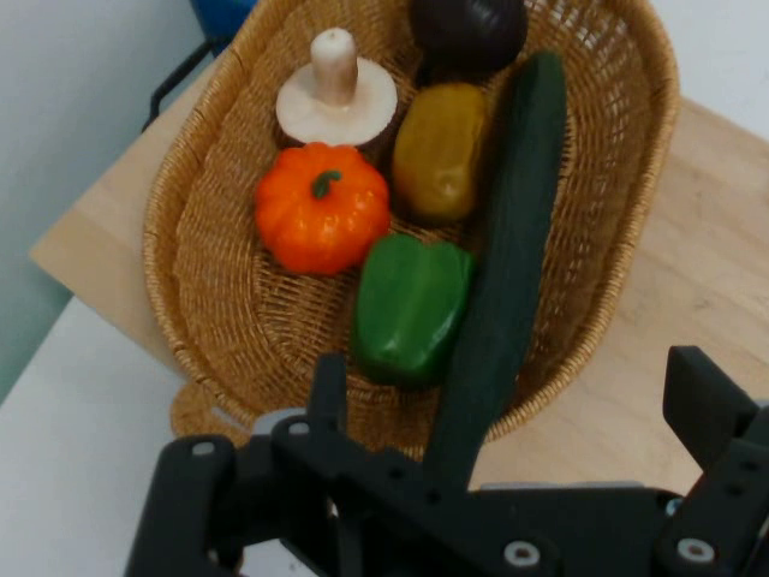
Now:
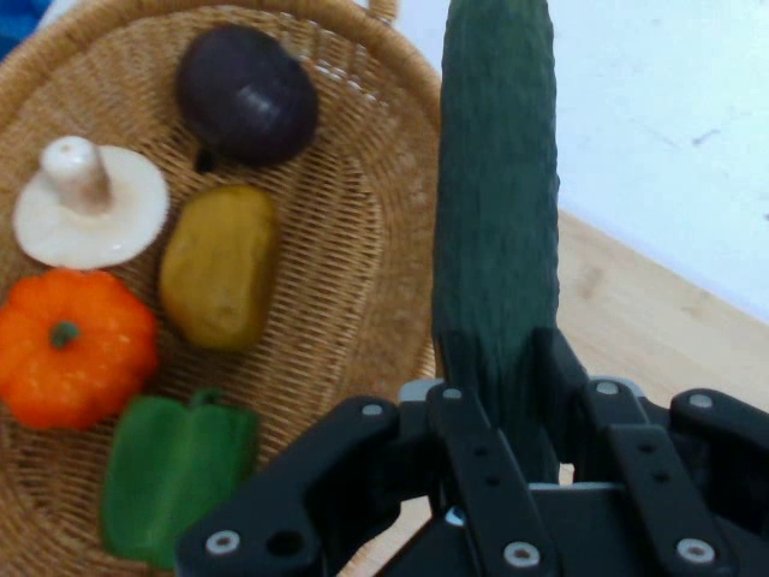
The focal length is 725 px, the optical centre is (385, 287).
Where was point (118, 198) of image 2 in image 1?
[358, 95]
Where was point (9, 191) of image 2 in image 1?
[269, 88]
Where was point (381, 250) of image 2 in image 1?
[576, 154]
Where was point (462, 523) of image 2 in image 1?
on the gripper
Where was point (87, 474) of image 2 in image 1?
[323, 318]
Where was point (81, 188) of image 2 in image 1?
[339, 71]
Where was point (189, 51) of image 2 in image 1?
out of view
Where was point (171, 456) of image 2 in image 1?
[411, 278]
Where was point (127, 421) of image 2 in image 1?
[375, 251]
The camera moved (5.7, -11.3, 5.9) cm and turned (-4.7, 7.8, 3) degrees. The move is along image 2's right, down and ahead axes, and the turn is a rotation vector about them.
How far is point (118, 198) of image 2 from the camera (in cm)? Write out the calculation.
Match in image 1: (358, 95)
Lens distortion: small
Corrected for the turn = (358, 95) rotated by (4.7, -7.8, -3) degrees = (244, 31)
Shift in y = 31 - 198 = -167 px
Pixels from centre = 31 - 287 = -256 px
Depth = (focal length × move down - pixels from centre × move ahead) / shift = (725 × (-11.3) - (-256) × 5.9) / (-167) = (-8192.5 - (-1510.4)) / (-167) = -6682.1 / (-167) = 40.0 cm
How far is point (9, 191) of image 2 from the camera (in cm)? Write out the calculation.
Match in image 1: (269, 88)
Lens distortion: small
Corrected for the turn = (269, 88) rotated by (4.7, -7.8, -3) degrees = (148, 24)
Shift in y = 24 - 191 = -167 px
Pixels from centre = 24 - 287 = -263 px
Depth = (focal length × move down - pixels from centre × move ahead) / shift = (725 × (-11.3) - (-263) × 5.9) / (-167) = (-8192.5 - (-1551.7)) / (-167) = -6640.8 / (-167) = 39.8 cm
